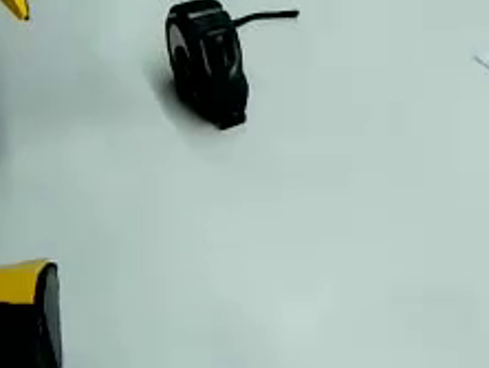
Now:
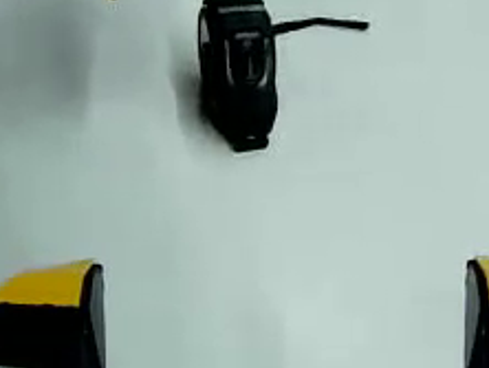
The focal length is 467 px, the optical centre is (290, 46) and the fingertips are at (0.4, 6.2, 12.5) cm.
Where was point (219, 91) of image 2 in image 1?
[198, 83]
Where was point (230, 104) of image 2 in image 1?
[210, 92]
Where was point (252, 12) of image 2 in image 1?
[215, 13]
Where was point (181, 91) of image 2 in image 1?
[160, 93]
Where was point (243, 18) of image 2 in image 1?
[210, 20]
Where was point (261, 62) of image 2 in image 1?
[231, 52]
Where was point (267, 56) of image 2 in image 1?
[234, 46]
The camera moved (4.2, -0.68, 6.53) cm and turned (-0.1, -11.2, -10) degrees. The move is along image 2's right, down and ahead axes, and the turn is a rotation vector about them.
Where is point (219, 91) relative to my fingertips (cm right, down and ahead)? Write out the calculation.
Same point in image 1: (198, 83)
Lens distortion: small
With the camera's turn undone = (198, 83) rotated by (0.1, 11.2, 10) degrees = (285, 73)
Parallax in x = 285 − 219 = 66 px
Pixels from centre = 285 − 290 = -5 px
Depth = (focal length × move right − pixels from centre × move ahead) / parallax = (467 × 4.2 − (-5) × 6.53) / 66 = (1961.4 − (-32.65)) / 66 = 1994.05 / 66 = 30.2 cm
Right of the camera = (x − centre x) × depth / focal length = (219 − 290) × 30.2 / 467 = -4.6 cm
Down from the camera = (y − centre y) × depth / focal length = (91 − 46) × 30.2 / 467 = 2.9 cm
Offset = (right, down, depth) − fingertips = (-4.6, 2.9, 30.2) − (0.4, 6.2, 12.5) = (-5.0, -3.3, 17.7) cm
Between the fingers? no
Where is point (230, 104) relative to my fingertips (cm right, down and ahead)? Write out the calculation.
Same point in image 1: (210, 92)
Lens distortion: small
With the camera's turn undone = (210, 92) rotated by (0.1, 11.2, 10) degrees = (295, 84)
Parallax in x = 295 − 230 = 65 px
Pixels from centre = 295 − 290 = 5 px
Depth = (focal length × move right − pixels from centre × move ahead) / parallax = (467 × 4.2 − 5 × 6.53) / 65 = (1961.4 − 32.65) / 65 = 1928.75 / 65 = 29.7 cm
Right of the camera = (x − centre x) × depth / focal length = (230 − 290) × 29.7 / 467 = -3.8 cm
Down from the camera = (y − centre y) × depth / focal length = (104 − 46) × 29.7 / 467 = 3.7 cm
Offset = (right, down, depth) − fingertips = (-3.8, 3.7, 29.7) − (0.4, 6.2, 12.5) = (-4.2, -2.5, 17.2) cm
Between the fingers? no
